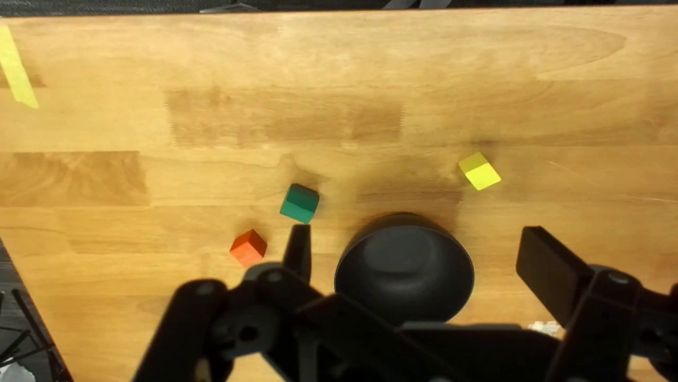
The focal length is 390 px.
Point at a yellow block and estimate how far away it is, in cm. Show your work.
Location: (480, 171)
Endpoints: (467, 157), (489, 186)
Size in the image = sqrt((489 - 467)^2 + (186 - 157)^2) = 36 px
Real size: about 4.3 cm
Depth = focal length * real size / size in the image = 390 * 4.3 / 36 = 46.6 cm
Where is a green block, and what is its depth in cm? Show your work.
Location: (300, 203)
Endpoints: (294, 219), (307, 187)
Size in the image = sqrt((307 - 294)^2 + (219 - 187)^2) = 35 px
Real size: about 4.2 cm
Depth = focal length * real size / size in the image = 390 * 4.2 / 35 = 46.8 cm
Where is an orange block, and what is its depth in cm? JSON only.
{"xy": [249, 248], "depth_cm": 50.3}
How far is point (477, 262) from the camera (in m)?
0.538
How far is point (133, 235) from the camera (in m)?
0.534
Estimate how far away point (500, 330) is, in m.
0.094
